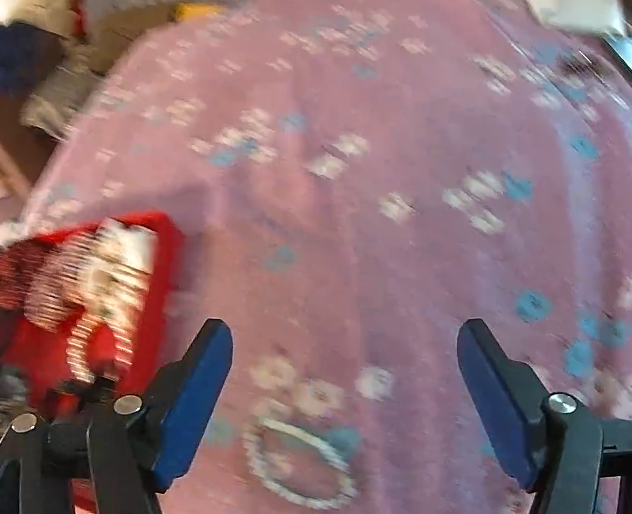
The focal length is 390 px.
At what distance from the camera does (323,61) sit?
1.390ft

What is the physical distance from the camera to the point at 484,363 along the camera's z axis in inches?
3.54

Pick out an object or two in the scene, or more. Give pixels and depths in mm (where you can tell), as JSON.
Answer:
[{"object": "white pearl bracelet", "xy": [302, 462]}, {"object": "pink flowered cloth", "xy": [413, 154], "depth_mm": 310}, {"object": "red jewelry tray", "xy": [156, 300], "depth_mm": 275}]

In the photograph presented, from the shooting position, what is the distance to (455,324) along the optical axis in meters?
0.228

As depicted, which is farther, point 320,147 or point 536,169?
point 320,147

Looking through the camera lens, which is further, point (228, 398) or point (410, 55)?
point (410, 55)

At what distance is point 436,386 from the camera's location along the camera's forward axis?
0.211 metres

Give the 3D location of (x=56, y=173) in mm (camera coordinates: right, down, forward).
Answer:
(-368, -106, 449)

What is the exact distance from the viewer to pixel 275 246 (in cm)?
29.4

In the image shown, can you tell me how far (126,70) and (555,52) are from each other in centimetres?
67.1

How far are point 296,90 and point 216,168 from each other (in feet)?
0.426

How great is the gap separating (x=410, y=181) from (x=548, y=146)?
0.419ft

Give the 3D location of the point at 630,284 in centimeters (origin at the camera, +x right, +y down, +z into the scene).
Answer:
(20.8, 2.4, 19.8)

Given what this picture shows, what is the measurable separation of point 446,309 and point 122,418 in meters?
0.205

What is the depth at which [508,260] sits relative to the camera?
0.239 meters

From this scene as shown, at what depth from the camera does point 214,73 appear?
0.474 meters

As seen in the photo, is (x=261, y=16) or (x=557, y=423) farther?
(x=261, y=16)

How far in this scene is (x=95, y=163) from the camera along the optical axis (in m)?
0.433
